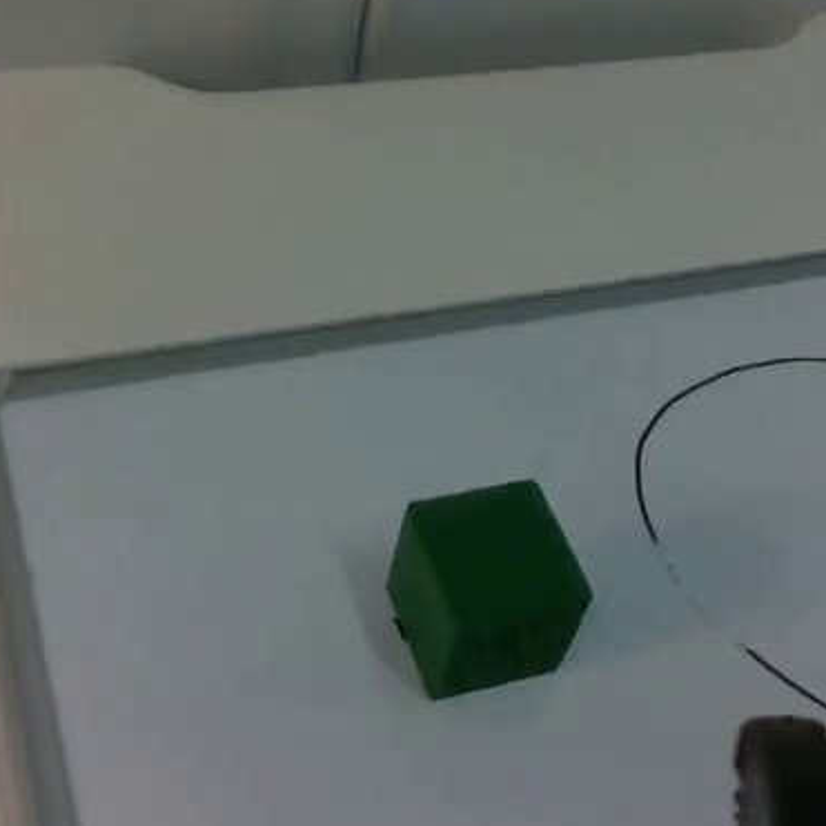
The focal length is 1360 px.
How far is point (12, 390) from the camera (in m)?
0.529
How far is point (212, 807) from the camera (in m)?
0.431
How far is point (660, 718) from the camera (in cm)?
47.8
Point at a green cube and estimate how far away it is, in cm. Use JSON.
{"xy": [486, 588], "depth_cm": 43.4}
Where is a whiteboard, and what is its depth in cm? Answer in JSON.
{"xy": [254, 780], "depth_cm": 43.9}
